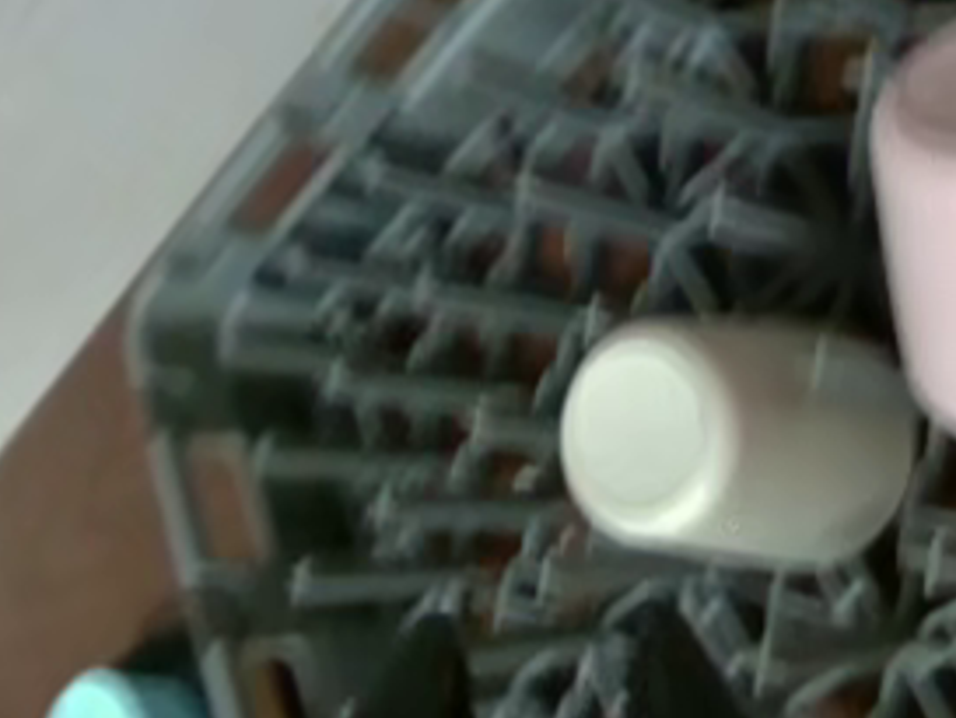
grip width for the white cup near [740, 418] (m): 0.063
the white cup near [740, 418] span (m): 0.103
